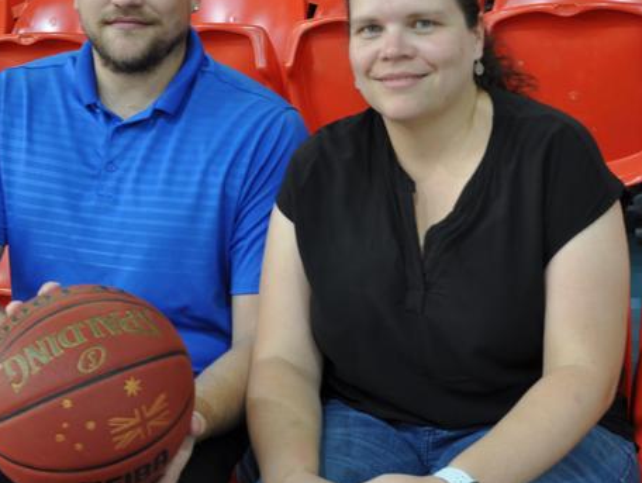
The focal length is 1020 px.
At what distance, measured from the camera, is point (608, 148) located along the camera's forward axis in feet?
8.41

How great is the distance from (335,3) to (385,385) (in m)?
2.00

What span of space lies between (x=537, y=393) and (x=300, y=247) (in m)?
0.40

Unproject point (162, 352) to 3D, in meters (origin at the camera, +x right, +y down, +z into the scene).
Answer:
(-0.19, 0.14, 1.24)

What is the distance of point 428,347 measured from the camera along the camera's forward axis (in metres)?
1.42

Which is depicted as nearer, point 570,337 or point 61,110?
point 570,337

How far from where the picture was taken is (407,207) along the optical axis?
147cm

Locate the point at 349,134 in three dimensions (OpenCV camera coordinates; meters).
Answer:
(0.04, -0.16, 1.55)

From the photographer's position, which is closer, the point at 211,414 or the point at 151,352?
the point at 151,352

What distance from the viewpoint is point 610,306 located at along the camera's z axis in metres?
1.37

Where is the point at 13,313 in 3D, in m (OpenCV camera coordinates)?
(-0.39, 0.09, 1.28)

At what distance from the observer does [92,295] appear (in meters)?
1.27

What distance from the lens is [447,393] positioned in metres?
1.44

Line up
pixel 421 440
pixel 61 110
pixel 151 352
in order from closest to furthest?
pixel 151 352
pixel 421 440
pixel 61 110

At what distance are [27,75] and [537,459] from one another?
1.15 meters

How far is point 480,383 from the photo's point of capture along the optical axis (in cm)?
142

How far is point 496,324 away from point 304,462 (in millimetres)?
320

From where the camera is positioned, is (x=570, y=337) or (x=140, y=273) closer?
(x=570, y=337)

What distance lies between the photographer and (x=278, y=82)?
2.76m

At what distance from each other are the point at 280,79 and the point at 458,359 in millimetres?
1528

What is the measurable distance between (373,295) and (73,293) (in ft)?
1.37

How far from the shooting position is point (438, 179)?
4.87ft

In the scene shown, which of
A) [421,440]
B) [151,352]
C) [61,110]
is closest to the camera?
[151,352]
